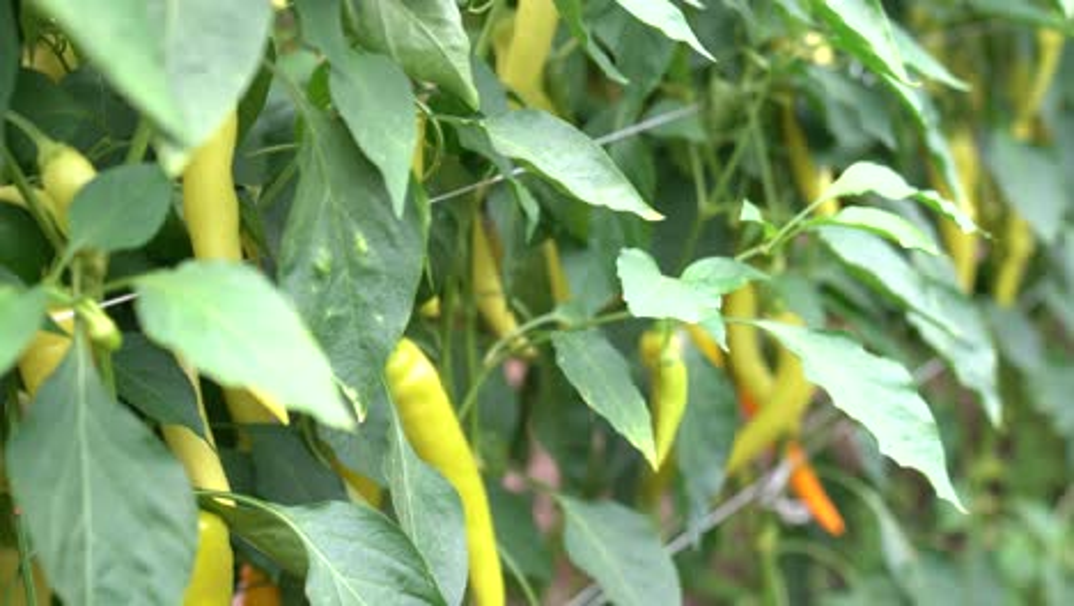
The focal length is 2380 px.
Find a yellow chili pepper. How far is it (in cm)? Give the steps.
Pixel: (221, 239)
Edge pixels: (207, 141), (253, 421)
Size in the image = √((253 - 207)² + (421 - 141)²) = 284 px
Physical size ≈ 12.3 cm
Distance from the camera = focal length × physical size / size in the image = 2380 × 12.3 / 284 = 103.1 cm
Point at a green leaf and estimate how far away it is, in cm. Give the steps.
Pixel: (349, 258)
Edge pixels: (322, 113), (375, 405)
Size in the image = √((375 - 322)² + (405 - 113)²) = 297 px
Physical size ≈ 12.7 cm
Distance from the camera = focal length × physical size / size in the image = 2380 × 12.7 / 297 = 101.8 cm
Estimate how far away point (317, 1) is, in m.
0.982
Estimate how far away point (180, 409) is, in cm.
103.6
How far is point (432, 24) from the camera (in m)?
1.026
